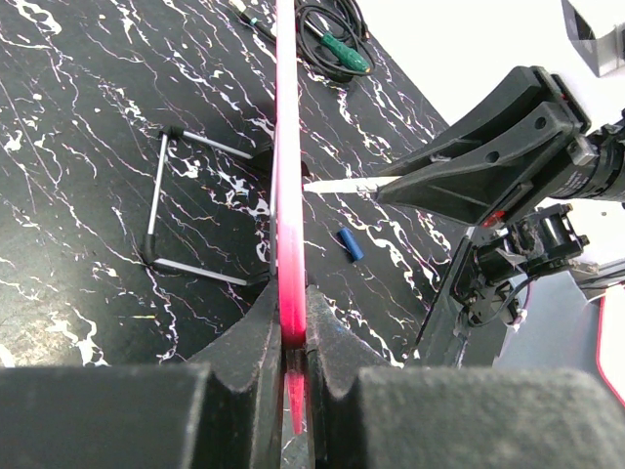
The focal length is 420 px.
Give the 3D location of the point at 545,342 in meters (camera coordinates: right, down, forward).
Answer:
(0.376, 0.175, 0.687)

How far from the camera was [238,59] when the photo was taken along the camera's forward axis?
0.539 meters

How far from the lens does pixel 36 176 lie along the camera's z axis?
33.4cm

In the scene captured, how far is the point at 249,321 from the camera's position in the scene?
10.1 cm

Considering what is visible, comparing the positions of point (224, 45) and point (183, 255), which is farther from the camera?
point (224, 45)

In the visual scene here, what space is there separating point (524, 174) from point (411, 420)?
0.283 metres

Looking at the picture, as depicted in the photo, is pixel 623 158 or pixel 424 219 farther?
pixel 424 219

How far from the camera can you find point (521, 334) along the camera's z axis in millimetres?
655

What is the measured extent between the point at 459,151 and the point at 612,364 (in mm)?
677

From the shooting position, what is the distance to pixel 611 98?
244 millimetres

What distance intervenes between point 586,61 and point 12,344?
401 mm

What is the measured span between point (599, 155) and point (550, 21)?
515mm

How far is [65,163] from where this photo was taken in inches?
13.88

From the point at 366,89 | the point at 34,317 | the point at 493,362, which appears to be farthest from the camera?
the point at 366,89

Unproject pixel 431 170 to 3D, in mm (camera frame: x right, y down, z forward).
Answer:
(81, -44, 290)

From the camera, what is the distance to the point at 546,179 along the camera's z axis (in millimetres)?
278

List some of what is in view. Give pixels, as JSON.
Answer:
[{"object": "wire stand", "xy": [154, 200]}]

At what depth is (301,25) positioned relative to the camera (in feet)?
2.094
